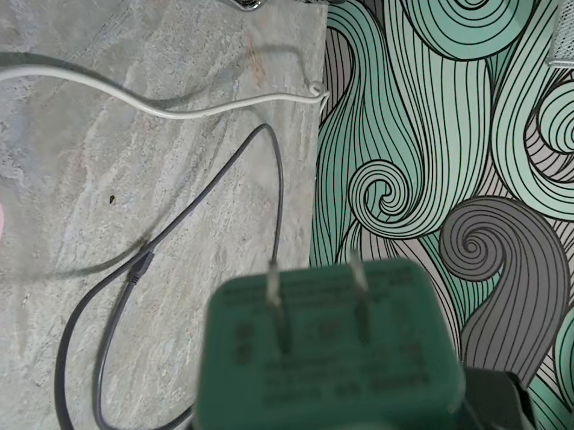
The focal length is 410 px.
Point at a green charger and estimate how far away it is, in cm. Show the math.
Position in the image: (330, 389)
Endpoints: (199, 384), (463, 376)
Size in the image = sqrt((463 - 199)**2 + (384 - 376)**2) = 264 px
Actual size ~ 4.4 cm
Depth = focal length * actual size / size in the image = 410 * 4.4 / 264 = 6.8 cm
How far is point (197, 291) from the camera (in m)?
0.403
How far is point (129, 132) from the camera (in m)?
0.308
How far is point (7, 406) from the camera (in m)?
0.261
